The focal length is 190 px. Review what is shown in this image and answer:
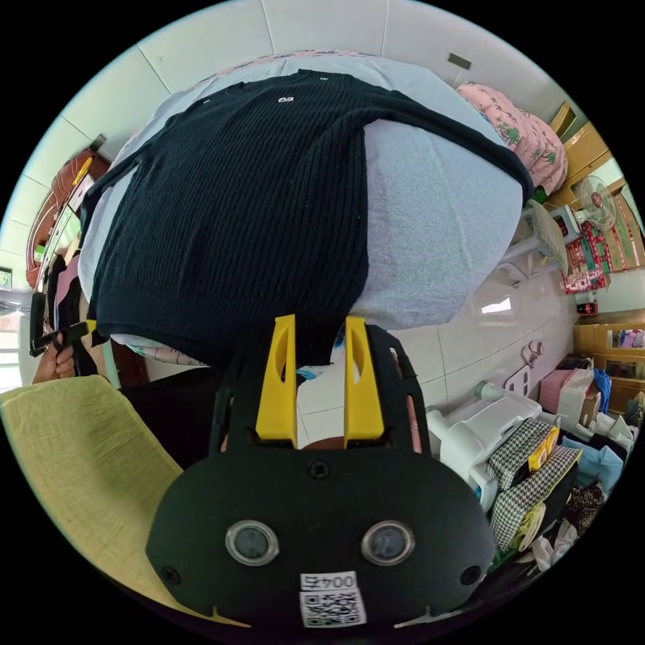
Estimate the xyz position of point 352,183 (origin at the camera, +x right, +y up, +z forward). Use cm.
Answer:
(3.5, 17.8, 18.9)

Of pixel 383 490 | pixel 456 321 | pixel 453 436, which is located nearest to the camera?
pixel 383 490

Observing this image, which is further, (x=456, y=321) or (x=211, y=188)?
(x=456, y=321)

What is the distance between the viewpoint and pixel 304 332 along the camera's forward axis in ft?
0.618

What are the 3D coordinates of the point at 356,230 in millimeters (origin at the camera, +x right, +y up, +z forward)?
(36, 107, 188)

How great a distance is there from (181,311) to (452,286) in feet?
1.082

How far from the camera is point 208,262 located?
0.189 meters

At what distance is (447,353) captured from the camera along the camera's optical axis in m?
1.078

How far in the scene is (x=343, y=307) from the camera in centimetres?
18.9

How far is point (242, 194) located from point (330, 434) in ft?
4.330

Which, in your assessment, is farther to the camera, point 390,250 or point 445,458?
point 445,458

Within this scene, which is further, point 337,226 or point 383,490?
point 337,226

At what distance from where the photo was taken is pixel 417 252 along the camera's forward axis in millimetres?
195

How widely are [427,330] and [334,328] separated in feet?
3.587

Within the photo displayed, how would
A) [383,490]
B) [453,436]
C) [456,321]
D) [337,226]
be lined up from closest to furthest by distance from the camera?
[383,490] < [337,226] < [453,436] < [456,321]

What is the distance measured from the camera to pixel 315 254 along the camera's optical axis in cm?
18.8

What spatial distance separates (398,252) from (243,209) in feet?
0.636

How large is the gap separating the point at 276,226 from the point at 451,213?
23.4cm

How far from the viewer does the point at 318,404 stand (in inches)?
45.76

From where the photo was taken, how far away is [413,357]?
1076mm

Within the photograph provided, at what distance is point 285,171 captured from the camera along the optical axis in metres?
0.191

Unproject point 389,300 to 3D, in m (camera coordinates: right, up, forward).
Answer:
(0.071, 0.029, 0.195)

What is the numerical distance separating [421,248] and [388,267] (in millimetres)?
53
